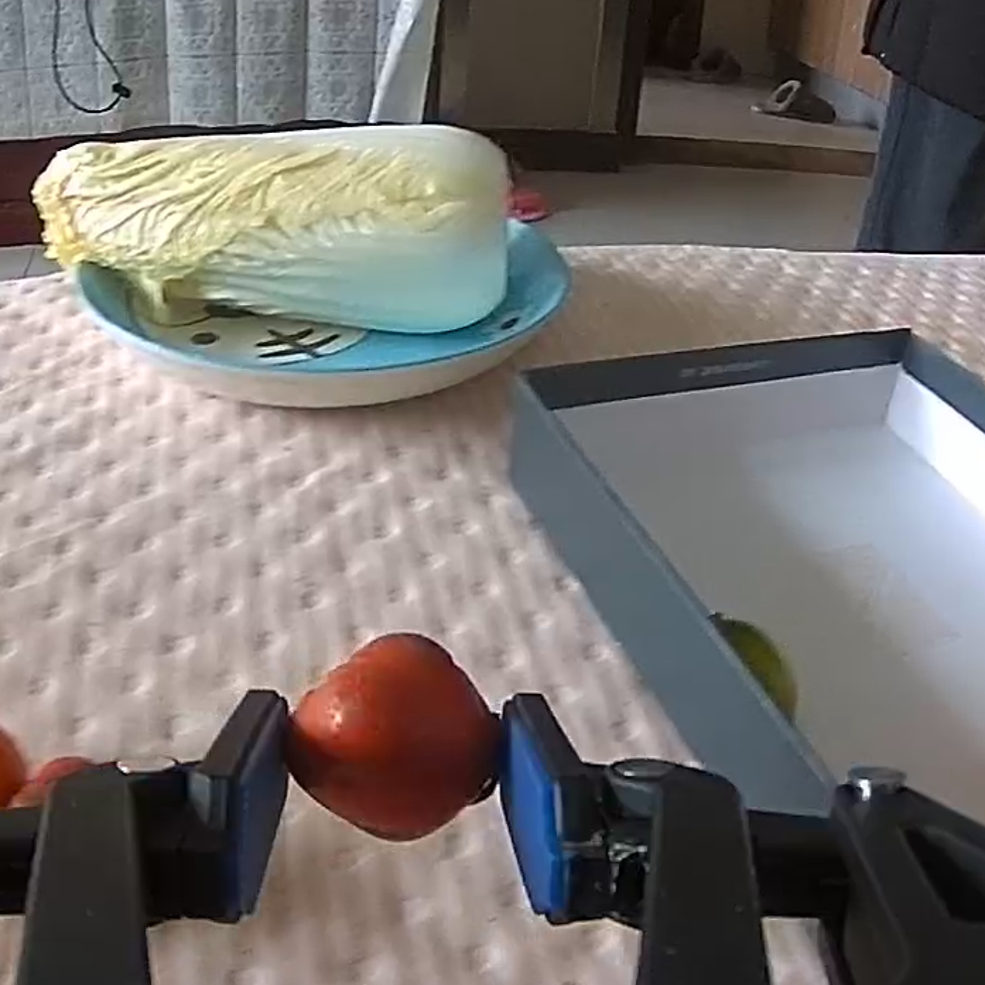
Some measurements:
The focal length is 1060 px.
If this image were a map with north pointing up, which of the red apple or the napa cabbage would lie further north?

the napa cabbage

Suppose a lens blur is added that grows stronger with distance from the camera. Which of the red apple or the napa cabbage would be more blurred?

the napa cabbage

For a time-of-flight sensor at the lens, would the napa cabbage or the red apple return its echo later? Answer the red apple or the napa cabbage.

the napa cabbage

